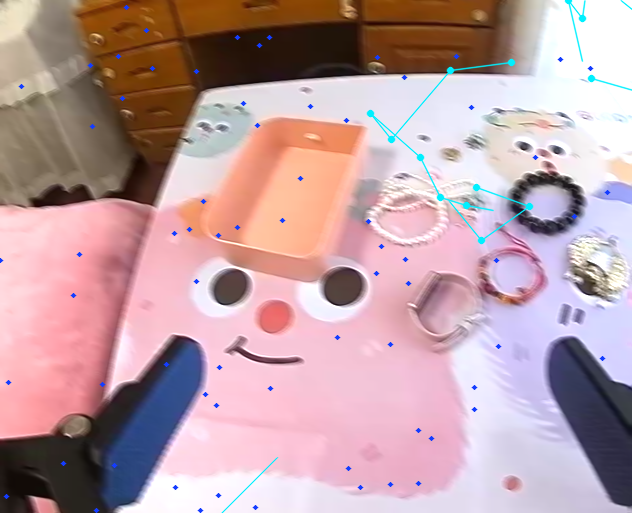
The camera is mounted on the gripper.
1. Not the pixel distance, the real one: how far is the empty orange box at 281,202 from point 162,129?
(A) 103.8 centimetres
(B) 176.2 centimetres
(A) 103.8 centimetres
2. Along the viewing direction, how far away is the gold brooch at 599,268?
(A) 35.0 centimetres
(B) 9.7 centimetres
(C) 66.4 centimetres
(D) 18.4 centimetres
(A) 35.0 centimetres
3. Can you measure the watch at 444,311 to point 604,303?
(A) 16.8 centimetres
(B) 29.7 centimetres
(A) 16.8 centimetres
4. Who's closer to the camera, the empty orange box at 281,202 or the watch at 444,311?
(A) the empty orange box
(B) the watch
(B) the watch
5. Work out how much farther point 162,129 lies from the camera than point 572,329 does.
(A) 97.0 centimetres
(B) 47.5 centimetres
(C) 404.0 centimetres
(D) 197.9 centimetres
(A) 97.0 centimetres
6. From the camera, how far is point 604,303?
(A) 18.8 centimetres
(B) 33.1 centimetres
(B) 33.1 centimetres
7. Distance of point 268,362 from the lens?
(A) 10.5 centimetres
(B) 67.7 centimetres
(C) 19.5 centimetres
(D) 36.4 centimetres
(D) 36.4 centimetres
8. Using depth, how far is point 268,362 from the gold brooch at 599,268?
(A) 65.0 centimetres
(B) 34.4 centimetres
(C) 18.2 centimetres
(B) 34.4 centimetres
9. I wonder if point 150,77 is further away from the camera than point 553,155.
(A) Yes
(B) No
(A) Yes
